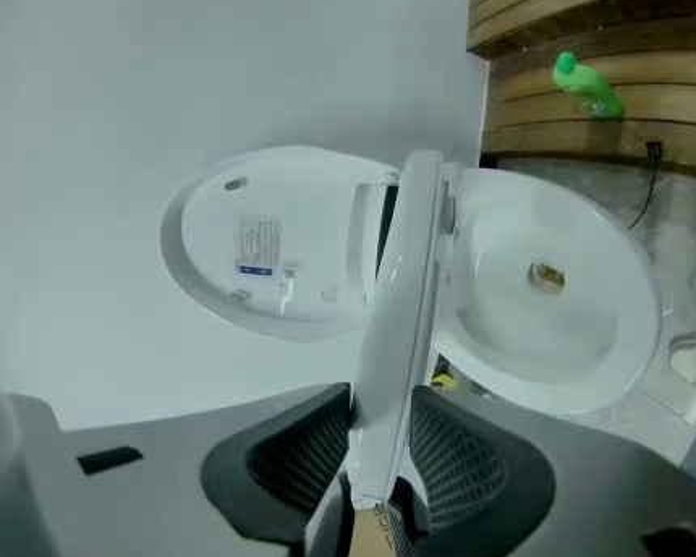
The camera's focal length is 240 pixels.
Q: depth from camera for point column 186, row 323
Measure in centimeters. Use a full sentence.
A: Point column 186, row 323 has a depth from the camera of 64.7 centimeters.
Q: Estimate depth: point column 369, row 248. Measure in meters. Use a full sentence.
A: The camera sees point column 369, row 248 at a depth of 0.550 meters.
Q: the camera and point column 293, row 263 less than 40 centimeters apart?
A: no
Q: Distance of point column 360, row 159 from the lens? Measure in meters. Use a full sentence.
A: Point column 360, row 159 has a depth from the camera of 0.461 meters.
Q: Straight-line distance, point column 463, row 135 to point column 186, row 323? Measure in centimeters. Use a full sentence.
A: Measured in 3D, the distance from point column 463, row 135 to point column 186, row 323 is 101.9 centimeters.
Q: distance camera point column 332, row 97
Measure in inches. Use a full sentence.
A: Point column 332, row 97 is at a depth of 21.3 inches.
